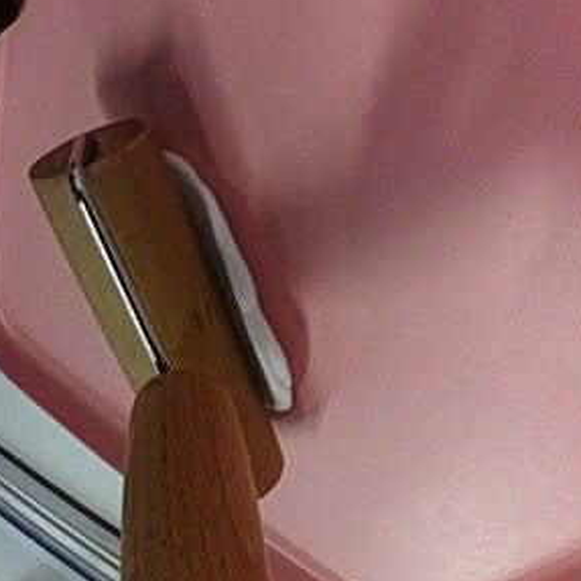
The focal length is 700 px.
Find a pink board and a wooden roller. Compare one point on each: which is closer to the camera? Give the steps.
Pink board: at (521, 57), depth: about 10.6 cm
Wooden roller: at (137, 204), depth: about 14.1 cm
Compare the depths: 10.6 < 14.1
Closer to the camera: pink board
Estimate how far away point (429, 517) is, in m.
0.190
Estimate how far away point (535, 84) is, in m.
0.107
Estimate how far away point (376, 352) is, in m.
0.164
